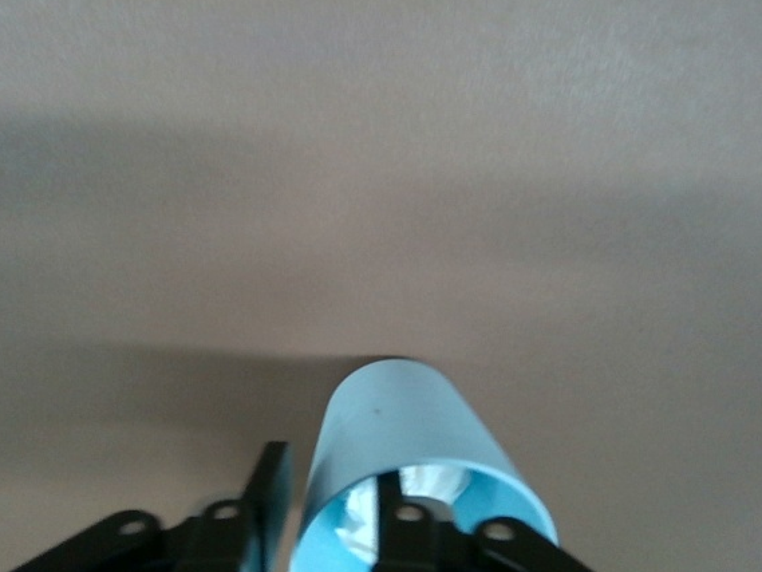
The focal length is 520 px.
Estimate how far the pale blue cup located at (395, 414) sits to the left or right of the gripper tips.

2.1 centimetres to the right

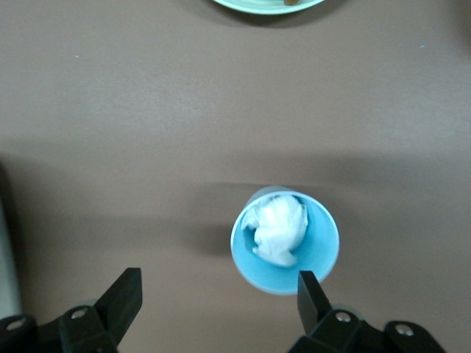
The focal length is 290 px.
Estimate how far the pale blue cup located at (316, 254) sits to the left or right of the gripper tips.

7.5 centimetres to the right

